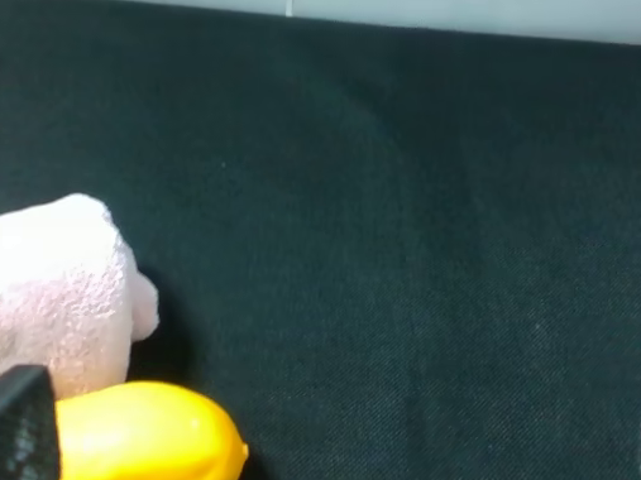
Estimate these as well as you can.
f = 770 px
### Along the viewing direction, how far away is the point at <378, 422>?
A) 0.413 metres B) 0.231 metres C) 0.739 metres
A

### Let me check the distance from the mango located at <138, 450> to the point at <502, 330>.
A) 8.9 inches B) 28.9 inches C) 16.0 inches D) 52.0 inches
A

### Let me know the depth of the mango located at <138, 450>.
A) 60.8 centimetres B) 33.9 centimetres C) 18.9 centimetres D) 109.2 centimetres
B

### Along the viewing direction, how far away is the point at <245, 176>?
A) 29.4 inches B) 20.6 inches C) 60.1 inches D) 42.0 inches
B

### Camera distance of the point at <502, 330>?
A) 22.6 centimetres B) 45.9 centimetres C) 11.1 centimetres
B

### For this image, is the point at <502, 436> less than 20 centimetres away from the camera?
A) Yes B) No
B

